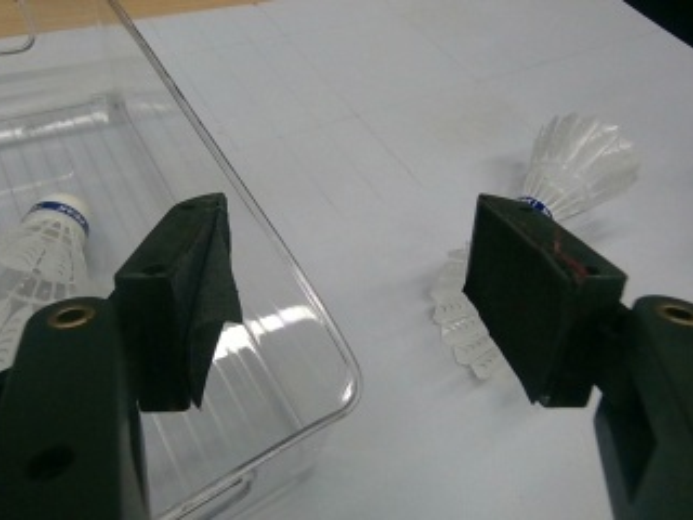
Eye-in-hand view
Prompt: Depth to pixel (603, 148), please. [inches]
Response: 10.5

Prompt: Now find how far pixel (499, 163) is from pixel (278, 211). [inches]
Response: 6.3

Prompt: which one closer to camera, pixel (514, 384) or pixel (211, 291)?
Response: pixel (211, 291)

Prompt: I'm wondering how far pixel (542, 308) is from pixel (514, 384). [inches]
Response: 6.1

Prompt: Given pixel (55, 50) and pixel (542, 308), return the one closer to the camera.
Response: pixel (542, 308)

